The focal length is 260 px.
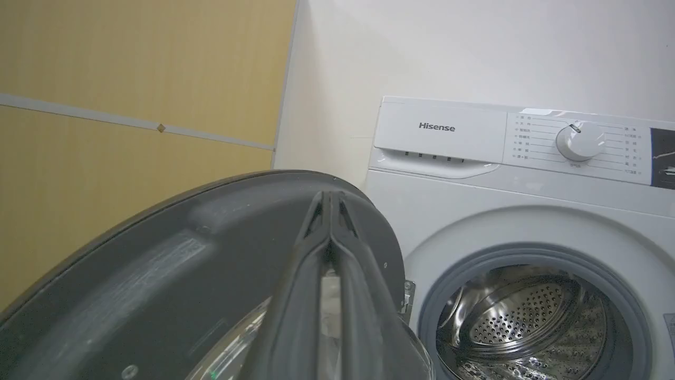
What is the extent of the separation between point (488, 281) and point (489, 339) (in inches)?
6.89

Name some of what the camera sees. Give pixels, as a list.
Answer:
- door (158, 264)

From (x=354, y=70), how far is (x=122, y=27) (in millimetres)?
732

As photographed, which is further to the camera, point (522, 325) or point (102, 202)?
point (522, 325)

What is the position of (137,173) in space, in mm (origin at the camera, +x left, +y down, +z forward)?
(482, -24, 620)

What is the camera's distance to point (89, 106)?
1.661 ft

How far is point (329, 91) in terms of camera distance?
1054mm

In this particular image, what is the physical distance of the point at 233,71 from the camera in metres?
0.844

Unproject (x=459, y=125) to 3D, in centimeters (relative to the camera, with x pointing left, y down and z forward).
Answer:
(-20.9, -9.8, 43.2)

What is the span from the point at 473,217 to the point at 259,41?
2.985ft

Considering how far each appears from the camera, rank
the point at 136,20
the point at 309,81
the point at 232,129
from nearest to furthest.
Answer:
the point at 136,20, the point at 232,129, the point at 309,81

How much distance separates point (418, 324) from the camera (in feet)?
1.471

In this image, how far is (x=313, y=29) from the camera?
3.555 ft

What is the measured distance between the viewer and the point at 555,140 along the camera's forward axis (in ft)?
1.248

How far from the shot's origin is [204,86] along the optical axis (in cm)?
75.2

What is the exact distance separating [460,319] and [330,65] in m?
1.024

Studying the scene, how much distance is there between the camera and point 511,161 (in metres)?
0.394

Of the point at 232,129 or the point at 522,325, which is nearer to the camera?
the point at 522,325
